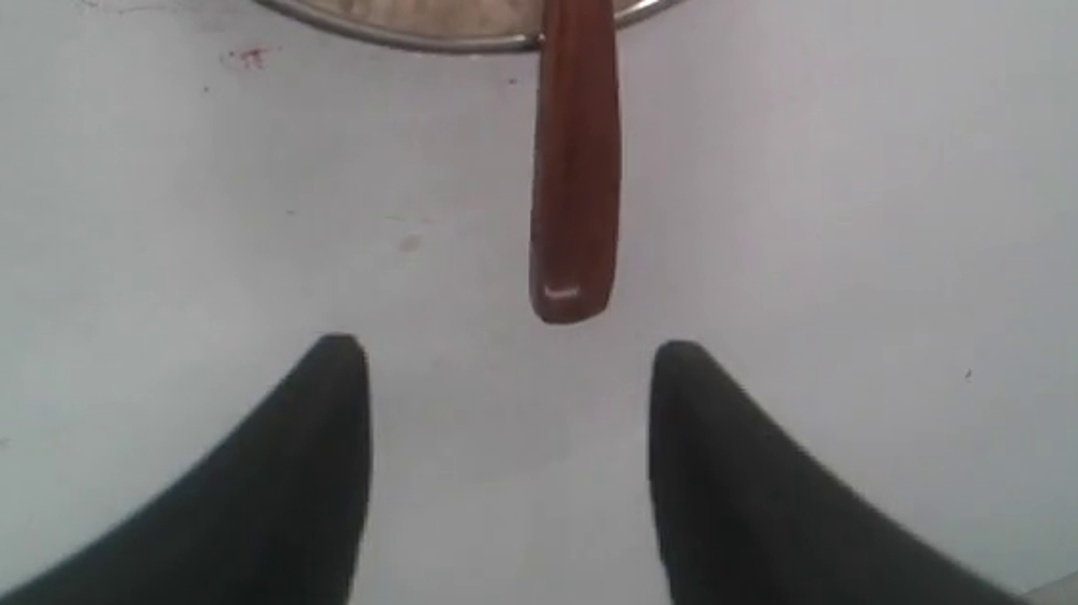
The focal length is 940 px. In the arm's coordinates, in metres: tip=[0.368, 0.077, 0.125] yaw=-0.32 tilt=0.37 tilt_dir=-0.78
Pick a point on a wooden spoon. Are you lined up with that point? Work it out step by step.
Wooden spoon: at (577, 182)
Going straight down, the gripper lands at: (341, 91)
Error right in the picture: about 0.027 m
Error up in the picture: about 0.012 m, after correcting for the viewing angle (in raw pixels, the point is below the landing spot)
Picture right, in the arm's axes = (cos(yaw), sin(yaw)) = (cos(-0.32), sin(-0.32)) = (0.949, -0.315)
Picture up, in the arm's axes = (-sin(yaw), cos(yaw)) = (0.315, 0.949)
Move = error right * picture right + error up * picture up = 0.027 * (0.949, -0.315) + 0.012 * (0.315, 0.949) = (0.029, 0.003) m
Goal = tip + move = (0.368, 0.077) + (0.029, 0.003) = (0.397, 0.080) m
Distance to move = sqrt(0.029^2 + 0.003^2) = 0.029 m
Lined up (within 0.02 m)? 0.029 >= 0.02, so no
